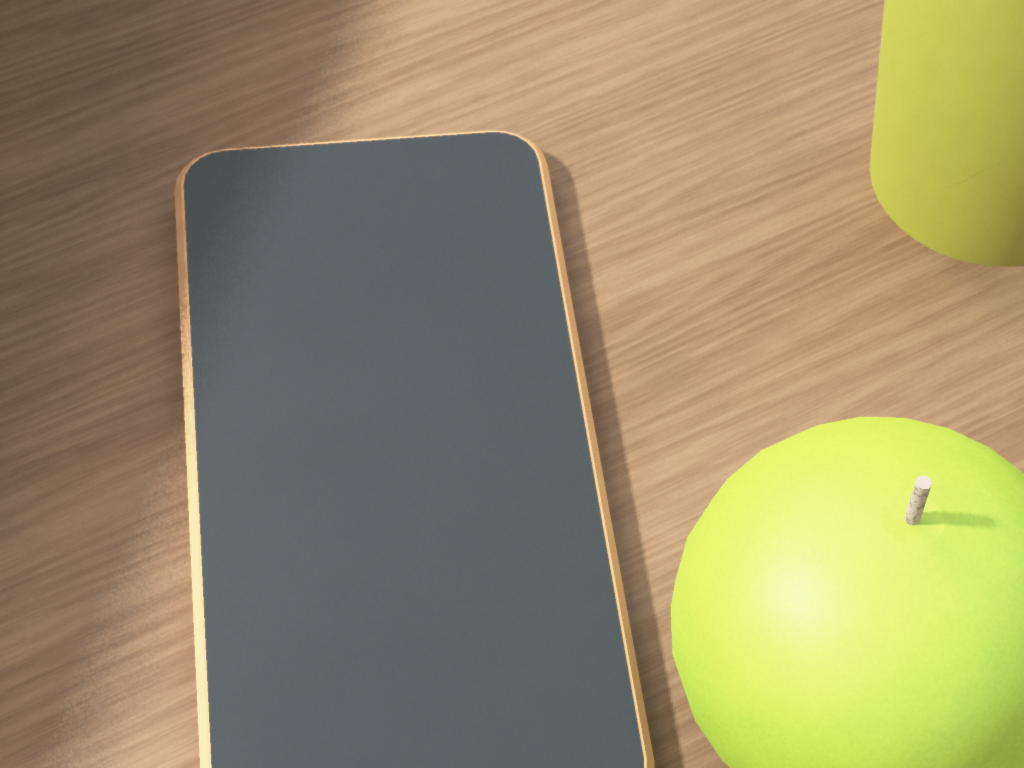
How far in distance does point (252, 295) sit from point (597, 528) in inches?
3.39

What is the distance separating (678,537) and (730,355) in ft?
0.15

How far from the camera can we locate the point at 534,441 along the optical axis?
0.42 metres

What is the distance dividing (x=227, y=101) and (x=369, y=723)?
0.16m

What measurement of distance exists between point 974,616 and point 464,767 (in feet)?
0.31

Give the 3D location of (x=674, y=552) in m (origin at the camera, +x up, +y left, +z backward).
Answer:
(-0.032, -0.031, -0.416)

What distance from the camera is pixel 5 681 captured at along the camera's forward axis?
1.296ft

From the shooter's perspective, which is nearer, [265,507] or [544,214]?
[265,507]

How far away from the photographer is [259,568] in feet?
1.32

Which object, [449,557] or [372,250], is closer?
[449,557]

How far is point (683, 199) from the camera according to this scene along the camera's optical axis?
46.9cm

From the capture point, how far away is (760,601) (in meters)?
0.35

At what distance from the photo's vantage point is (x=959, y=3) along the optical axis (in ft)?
1.32

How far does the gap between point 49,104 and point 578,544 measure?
0.530 feet

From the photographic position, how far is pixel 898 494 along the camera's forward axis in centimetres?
34.8

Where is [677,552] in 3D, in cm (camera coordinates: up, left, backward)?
(-3.2, -3.1, -41.6)

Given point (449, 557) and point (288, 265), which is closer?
point (449, 557)

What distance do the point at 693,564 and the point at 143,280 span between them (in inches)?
5.78

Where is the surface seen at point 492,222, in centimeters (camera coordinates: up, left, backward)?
(3.3, 0.4, -45.2)

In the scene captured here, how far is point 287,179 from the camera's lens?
45.7cm

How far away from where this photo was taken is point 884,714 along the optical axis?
0.34 meters
